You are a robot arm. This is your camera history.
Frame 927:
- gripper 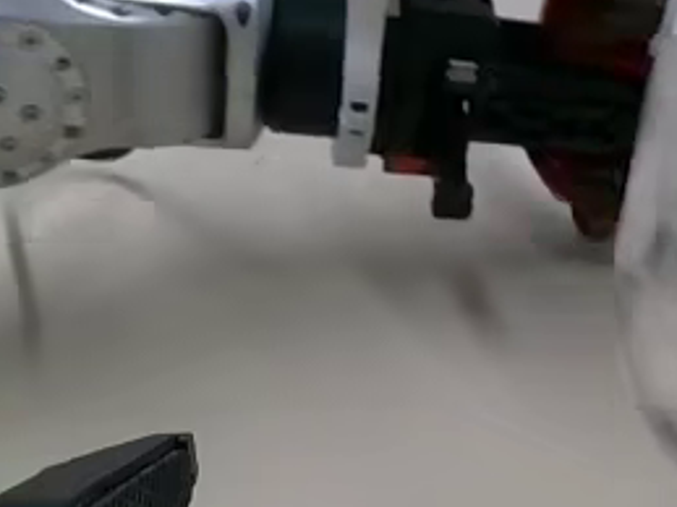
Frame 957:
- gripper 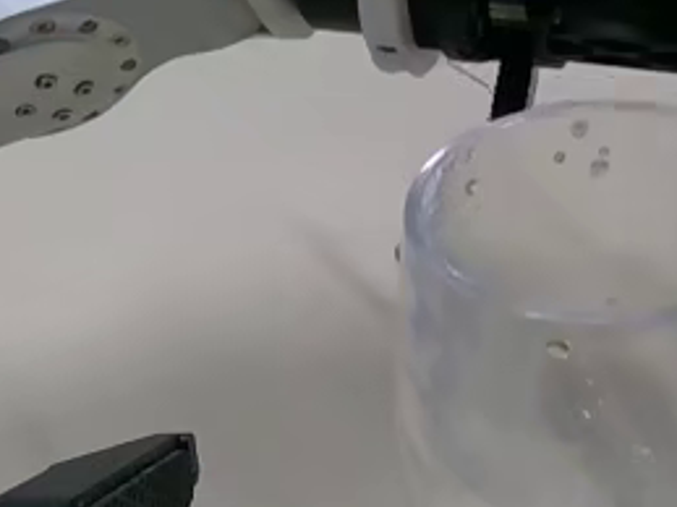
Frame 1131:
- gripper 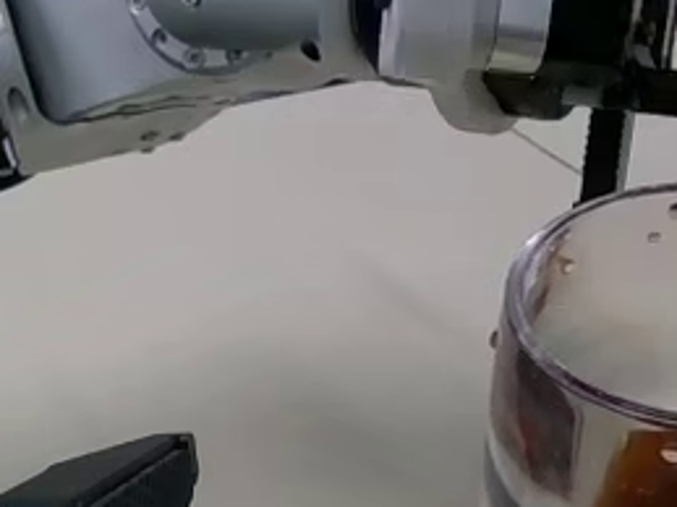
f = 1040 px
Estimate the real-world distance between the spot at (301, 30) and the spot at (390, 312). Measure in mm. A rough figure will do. 237 mm
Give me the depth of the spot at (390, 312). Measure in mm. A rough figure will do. 485 mm
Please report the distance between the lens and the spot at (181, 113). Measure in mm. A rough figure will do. 305 mm
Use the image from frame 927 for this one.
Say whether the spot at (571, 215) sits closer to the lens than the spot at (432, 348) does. nope
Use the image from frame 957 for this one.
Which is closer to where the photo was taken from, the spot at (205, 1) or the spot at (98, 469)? the spot at (98, 469)
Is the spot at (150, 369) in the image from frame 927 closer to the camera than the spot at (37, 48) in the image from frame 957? nope
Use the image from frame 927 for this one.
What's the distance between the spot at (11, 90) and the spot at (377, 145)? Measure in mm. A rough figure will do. 112 mm
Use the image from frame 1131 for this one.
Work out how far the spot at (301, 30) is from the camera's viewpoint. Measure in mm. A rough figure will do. 266 mm
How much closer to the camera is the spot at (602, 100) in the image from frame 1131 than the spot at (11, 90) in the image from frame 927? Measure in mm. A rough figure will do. 78 mm
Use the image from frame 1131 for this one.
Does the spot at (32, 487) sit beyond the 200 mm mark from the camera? nope
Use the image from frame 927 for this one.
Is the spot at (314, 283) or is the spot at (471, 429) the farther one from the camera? the spot at (314, 283)
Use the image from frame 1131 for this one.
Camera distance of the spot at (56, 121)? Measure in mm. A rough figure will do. 296 mm
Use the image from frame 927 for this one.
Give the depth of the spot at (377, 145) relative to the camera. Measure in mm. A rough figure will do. 344 mm
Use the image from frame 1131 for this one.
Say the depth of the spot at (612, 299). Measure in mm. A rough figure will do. 162 mm
